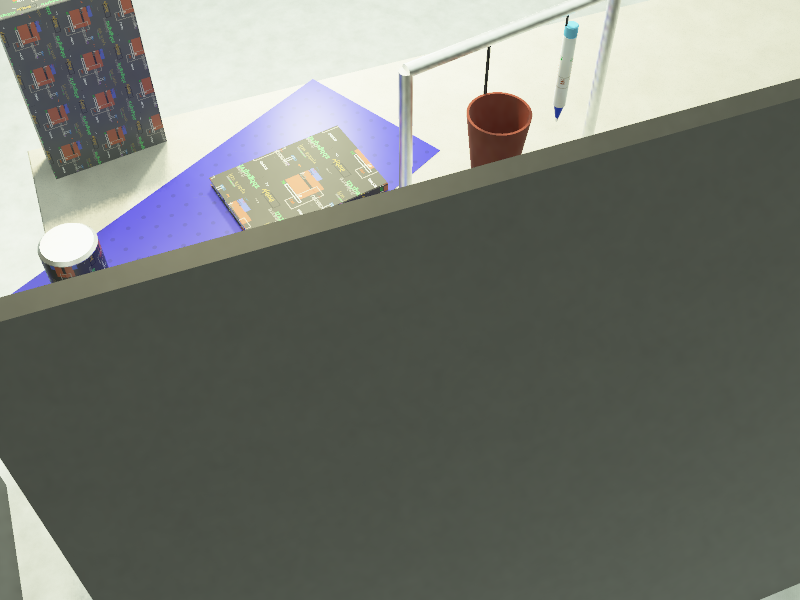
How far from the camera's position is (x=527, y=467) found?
104.9 cm

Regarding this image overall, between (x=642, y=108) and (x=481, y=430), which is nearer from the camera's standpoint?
(x=481, y=430)

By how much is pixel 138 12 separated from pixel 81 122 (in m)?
1.965

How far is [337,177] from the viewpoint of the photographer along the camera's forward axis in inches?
55.40

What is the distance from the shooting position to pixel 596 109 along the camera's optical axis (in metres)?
1.253

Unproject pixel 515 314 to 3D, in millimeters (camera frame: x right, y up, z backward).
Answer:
(97, -12, -811)

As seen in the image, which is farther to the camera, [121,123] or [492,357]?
[121,123]

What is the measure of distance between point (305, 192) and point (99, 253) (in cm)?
31.4

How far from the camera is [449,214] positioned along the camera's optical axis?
0.682 m

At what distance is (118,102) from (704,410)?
2.964 ft

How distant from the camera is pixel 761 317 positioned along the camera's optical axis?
3.238 ft

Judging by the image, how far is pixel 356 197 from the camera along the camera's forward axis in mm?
1384

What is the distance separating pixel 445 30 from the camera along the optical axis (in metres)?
3.110

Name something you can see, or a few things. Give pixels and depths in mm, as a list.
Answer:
- cup (497, 120): 1149 mm
- marker (565, 67): 1157 mm

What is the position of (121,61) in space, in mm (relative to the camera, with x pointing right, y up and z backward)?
(-388, 332, -1341)

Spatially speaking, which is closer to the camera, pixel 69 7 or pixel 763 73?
pixel 69 7

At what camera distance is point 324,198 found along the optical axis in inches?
54.35

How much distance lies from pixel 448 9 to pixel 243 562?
2.549 m
